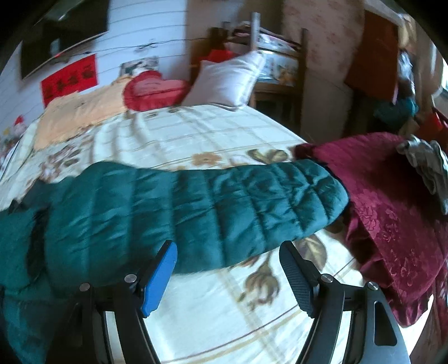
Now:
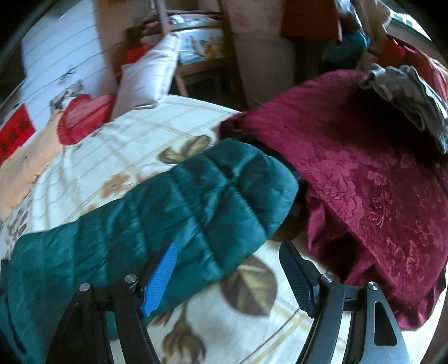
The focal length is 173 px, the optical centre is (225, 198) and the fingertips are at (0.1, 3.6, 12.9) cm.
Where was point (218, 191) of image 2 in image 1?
[303, 189]
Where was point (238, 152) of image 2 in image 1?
[317, 170]
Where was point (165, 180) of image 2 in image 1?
[267, 171]
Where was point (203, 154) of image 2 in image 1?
[291, 163]
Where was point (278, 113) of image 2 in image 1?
[337, 154]
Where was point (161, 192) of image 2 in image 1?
[265, 177]
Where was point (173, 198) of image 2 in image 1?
[274, 184]
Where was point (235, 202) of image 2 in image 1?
[314, 198]
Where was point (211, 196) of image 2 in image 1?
[299, 190]
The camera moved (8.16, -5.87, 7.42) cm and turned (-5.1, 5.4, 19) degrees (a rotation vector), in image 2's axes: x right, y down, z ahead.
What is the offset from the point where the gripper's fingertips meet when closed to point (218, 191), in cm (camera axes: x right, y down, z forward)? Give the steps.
In image 1: (303, 189)
Lens distortion: too large to triangulate
Depth by eye: about 15.7 cm
Right of the camera = (x - centre x) * depth / focal length = (218 - 225) * 15.7 / 173 = -0.6 cm
Down from the camera = (y - centre y) * depth / focal length = (191 - 198) * 15.7 / 173 = -0.6 cm
Offset = (right, down, depth) - fingertips = (-0.6, -0.6, 15.7) - (0.1, 3.6, 12.9) = (-0.7, -4.2, 2.8) cm
Between the fingers? no
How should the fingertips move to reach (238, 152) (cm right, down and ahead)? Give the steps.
In image 1: (317, 170)
Lens distortion: too large to triangulate
Depth by eye: about 17.2 cm
Right of the camera: about 1.4 cm
Down from the camera: about -4.7 cm
Offset = (right, down, depth) - fingertips = (1.4, -4.7, 17.2) - (0.1, 3.6, 12.9) = (1.3, -8.3, 4.3) cm
Between the fingers? no
